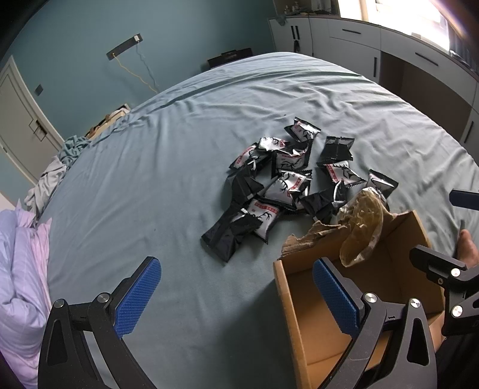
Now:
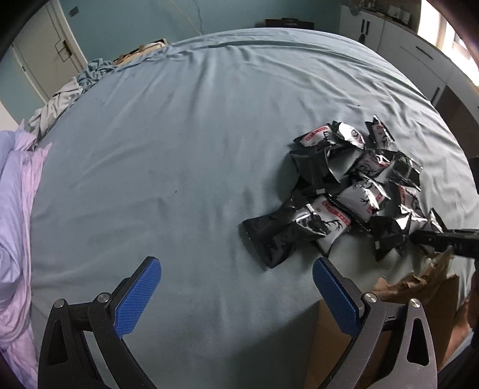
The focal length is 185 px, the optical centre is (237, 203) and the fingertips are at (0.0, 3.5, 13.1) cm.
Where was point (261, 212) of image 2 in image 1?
[213, 225]
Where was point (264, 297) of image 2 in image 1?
[229, 286]
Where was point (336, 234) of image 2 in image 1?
[268, 222]
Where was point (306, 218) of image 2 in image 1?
[241, 218]
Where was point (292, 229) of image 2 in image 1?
[231, 229]
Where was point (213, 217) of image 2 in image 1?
[181, 239]
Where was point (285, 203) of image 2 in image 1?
[225, 214]
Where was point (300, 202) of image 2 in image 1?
[236, 209]
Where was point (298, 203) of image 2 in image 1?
[235, 210]
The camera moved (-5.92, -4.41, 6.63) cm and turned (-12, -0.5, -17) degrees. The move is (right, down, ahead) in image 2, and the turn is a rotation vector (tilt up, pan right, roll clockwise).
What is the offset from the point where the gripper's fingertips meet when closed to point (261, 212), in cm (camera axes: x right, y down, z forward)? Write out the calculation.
Same point in image 1: (213, 225)
Lens distortion: small
With the camera's turn undone = (213, 225) rotated by (12, 0.5, 17) degrees = (215, 179)
Disparity in x = 215 - 261 = -46 px
Pixels from centre = 215 - 237 = -22 px
Depth = (focal length × move right - pixels from centre × move ahead) / disparity = (185 × (-5.92) - (-22) × 6.63) / (-46) = (-1095.2 - (-145.86)) / (-46) = -949.34 / (-46) = 20.6 cm
Right of the camera = (x - centre x) × depth / focal length = (261 - 237) × 20.6 / 185 = 2.7 cm
Down from the camera = (y - centre y) × depth / focal length = (212 - 203) × 20.6 / 185 = 1.0 cm
From the fingertips = (right, down, depth) - fingertips = (2.7, 1.0, 20.6) - (0.0, 3.5, 13.1) = (2.7, -2.5, 7.5) cm
Between the fingers? no
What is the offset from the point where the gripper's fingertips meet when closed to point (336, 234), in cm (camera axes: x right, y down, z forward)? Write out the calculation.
Same point in image 1: (268, 222)
Lens distortion: too large to triangulate
Depth by eye ≈ 16.6 cm
Right of the camera ≈ 10.0 cm
Down from the camera ≈ 3.1 cm
From the fingertips = (right, down, depth) - fingertips = (10.0, 3.1, 16.6) - (0.0, 3.5, 13.1) = (10.0, -0.4, 3.5) cm
Between the fingers? no
